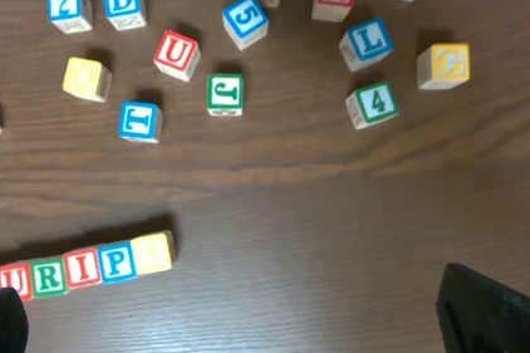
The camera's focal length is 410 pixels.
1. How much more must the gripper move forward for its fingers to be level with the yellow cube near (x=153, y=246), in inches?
Roughly 8.2 in.
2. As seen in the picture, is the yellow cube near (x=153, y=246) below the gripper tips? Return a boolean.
False.
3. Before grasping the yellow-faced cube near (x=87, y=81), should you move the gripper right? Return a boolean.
False
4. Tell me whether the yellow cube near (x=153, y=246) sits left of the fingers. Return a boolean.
True
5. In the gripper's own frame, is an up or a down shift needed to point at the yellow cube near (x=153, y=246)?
It's down.
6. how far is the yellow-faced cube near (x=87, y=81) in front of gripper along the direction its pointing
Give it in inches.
That'd be 11.0 in.
